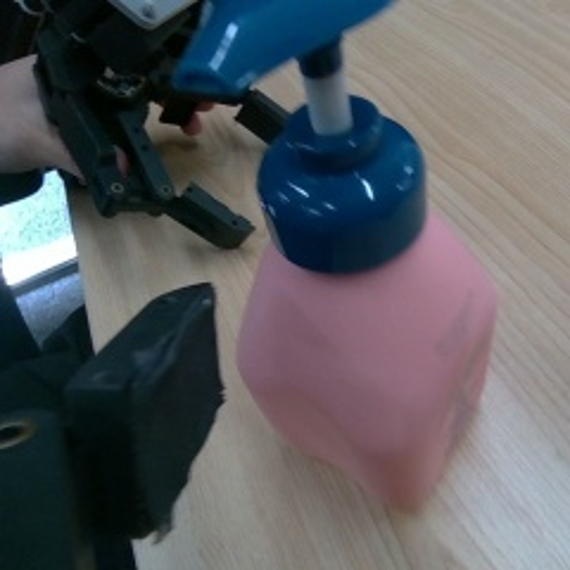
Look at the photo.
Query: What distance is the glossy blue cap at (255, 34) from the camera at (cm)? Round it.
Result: 7
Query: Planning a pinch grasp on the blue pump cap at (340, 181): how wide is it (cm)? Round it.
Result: 3
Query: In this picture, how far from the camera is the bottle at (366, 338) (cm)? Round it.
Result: 12
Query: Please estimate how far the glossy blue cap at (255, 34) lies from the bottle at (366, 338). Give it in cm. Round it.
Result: 7
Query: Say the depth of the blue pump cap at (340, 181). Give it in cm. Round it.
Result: 10
